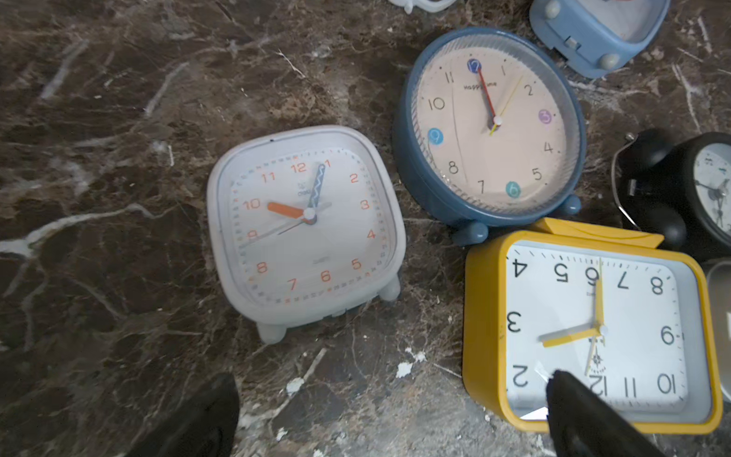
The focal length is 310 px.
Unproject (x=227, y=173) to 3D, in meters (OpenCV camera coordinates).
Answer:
(-0.068, -0.026, 0.161)

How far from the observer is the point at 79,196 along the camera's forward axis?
0.187m

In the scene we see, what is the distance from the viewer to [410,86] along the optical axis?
17.9 centimetres

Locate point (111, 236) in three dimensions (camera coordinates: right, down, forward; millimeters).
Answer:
(-139, 4, 185)

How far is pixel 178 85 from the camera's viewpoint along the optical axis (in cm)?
20.3

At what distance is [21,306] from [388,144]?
8.42 inches

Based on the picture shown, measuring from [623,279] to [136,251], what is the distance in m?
0.291

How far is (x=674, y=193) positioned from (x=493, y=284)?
0.147 meters

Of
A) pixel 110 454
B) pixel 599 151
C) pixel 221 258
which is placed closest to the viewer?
pixel 221 258

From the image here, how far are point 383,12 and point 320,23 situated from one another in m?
0.049

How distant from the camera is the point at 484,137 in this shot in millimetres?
190

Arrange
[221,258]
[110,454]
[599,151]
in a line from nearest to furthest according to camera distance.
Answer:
[221,258], [110,454], [599,151]

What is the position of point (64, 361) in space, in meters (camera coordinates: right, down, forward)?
(-0.150, 0.062, 0.174)

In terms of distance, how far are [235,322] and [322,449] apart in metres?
0.081

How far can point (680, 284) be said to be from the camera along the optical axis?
19.0 centimetres

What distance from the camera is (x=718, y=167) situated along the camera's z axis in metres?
0.195

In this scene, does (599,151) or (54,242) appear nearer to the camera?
(54,242)

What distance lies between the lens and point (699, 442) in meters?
0.206

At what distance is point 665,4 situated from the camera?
8.57 inches

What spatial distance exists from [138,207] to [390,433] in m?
0.188

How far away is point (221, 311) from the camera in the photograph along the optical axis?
18.6cm

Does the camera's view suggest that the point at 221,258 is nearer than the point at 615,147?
Yes

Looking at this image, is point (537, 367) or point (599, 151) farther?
point (599, 151)
